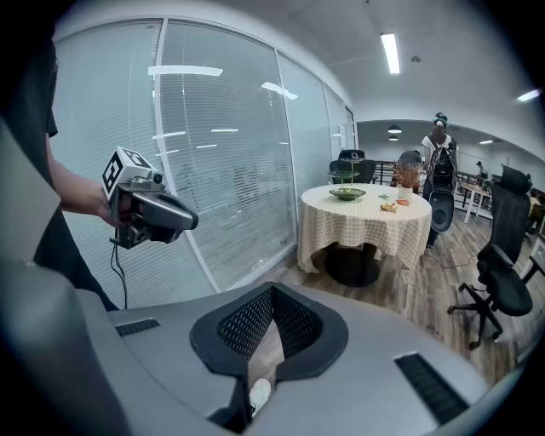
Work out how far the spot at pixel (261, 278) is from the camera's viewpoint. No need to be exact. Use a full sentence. From the lens, the spot at pixel (261, 278) is about 126 cm away.
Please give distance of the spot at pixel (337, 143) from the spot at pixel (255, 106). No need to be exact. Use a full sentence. The 3D distance between the spot at pixel (337, 143) and the spot at pixel (255, 106) comes to 187 cm.
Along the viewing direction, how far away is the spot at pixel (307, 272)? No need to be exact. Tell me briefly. The depth of the spot at pixel (307, 272) is 123 cm.
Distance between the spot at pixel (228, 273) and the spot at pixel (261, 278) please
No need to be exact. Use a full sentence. The vector from the spot at pixel (228, 273) to the spot at pixel (261, 278) has a length of 37 cm.
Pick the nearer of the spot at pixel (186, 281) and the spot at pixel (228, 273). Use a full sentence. Weighing the spot at pixel (186, 281) against the spot at pixel (228, 273) for camera distance, the nearer is the spot at pixel (186, 281).
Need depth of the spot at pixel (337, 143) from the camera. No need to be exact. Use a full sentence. The picture puts the spot at pixel (337, 143) at a depth of 206 cm.
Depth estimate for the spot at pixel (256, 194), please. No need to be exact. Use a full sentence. Along the camera's viewing axis, the spot at pixel (256, 194) is 108 cm out.
